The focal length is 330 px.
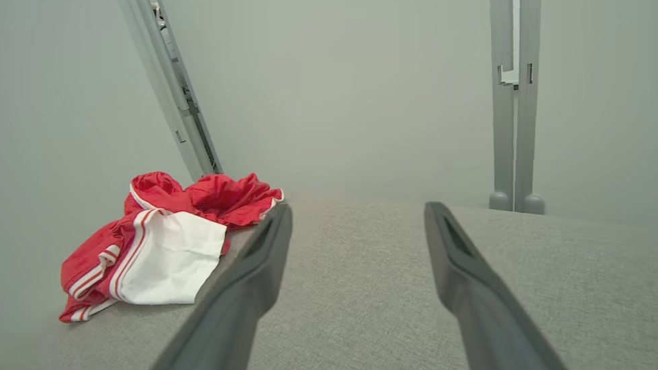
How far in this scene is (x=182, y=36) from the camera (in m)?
1.107

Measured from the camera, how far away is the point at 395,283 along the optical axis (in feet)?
1.074

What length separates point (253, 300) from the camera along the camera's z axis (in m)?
0.083

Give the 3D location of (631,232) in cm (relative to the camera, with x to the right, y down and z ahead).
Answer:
(32.2, 5.0, 33.3)

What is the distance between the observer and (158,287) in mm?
393

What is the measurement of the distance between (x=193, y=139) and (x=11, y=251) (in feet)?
2.103

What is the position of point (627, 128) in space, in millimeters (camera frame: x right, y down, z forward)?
(500, -96, 525)

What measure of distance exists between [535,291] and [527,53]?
473 millimetres

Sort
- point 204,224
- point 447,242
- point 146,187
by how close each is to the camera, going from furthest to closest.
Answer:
point 146,187 → point 204,224 → point 447,242

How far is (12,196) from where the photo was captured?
72.1cm

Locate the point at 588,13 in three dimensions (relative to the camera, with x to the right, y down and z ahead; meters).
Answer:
(0.411, -0.272, 0.497)

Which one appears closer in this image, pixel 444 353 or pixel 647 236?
pixel 444 353

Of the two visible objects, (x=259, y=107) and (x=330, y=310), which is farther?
(x=259, y=107)

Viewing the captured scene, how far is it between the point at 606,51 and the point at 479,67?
20.0cm

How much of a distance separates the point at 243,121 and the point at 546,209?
88.7 cm

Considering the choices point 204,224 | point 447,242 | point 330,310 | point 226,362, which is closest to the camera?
point 226,362

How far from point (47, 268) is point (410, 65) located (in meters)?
0.939

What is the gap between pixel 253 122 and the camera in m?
1.081

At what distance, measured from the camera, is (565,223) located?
37.9 centimetres

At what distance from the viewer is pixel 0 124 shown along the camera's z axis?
0.696 m

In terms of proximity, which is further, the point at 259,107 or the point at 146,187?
the point at 259,107

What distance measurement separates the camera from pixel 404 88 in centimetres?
73.6

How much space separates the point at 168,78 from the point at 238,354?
4.148 feet
